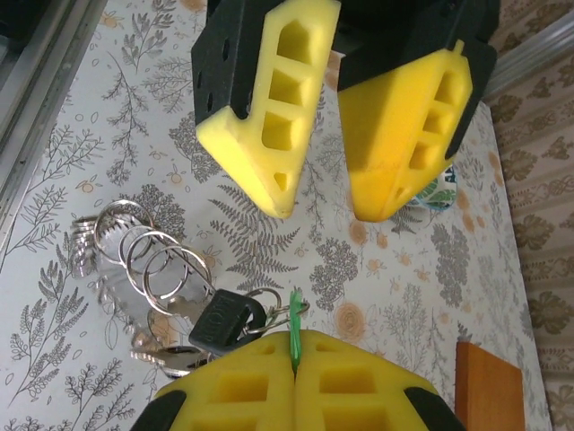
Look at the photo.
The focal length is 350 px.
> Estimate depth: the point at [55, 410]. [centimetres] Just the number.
22.3
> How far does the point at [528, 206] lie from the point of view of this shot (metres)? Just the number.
0.644
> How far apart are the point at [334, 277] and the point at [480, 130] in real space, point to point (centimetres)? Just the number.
51.3
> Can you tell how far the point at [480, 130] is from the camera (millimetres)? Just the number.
693
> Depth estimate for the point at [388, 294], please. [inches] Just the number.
16.4
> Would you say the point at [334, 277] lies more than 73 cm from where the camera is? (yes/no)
No.
